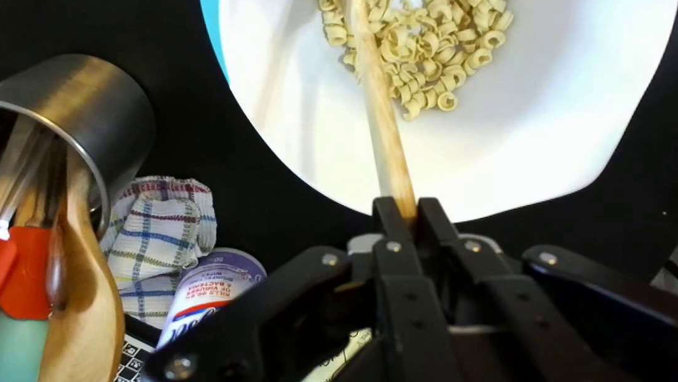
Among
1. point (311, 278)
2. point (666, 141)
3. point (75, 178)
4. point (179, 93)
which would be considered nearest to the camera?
point (311, 278)

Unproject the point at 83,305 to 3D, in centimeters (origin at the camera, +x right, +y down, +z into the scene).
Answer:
(-18.2, 8.1, 32.1)

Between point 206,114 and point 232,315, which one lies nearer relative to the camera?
point 232,315

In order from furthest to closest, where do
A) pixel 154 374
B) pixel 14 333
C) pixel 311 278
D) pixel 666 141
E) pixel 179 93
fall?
pixel 666 141, pixel 179 93, pixel 14 333, pixel 311 278, pixel 154 374

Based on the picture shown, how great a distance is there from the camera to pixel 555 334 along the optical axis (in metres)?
0.088

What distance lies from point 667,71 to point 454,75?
9.34 inches

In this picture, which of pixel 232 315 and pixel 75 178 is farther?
pixel 75 178

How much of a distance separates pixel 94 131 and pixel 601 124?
37.5 centimetres

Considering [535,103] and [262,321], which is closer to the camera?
[262,321]

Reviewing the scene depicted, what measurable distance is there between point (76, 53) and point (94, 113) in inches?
4.38

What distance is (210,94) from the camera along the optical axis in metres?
0.461

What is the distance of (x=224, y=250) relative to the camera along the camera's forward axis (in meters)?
0.548

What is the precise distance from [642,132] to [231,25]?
468 millimetres

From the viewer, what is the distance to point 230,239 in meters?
0.550

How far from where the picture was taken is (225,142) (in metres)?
0.488

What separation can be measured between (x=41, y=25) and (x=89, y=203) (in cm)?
18.9

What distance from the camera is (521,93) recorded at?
38.6 centimetres

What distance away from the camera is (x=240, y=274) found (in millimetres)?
521

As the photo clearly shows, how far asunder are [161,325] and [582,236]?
1.789ft

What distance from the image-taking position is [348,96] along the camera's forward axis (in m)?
0.415

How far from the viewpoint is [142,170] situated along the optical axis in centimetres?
49.8

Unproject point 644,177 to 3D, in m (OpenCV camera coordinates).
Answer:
(0.358, -0.016, 0.544)

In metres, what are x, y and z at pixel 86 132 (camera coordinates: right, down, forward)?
(-0.186, -0.043, 0.332)
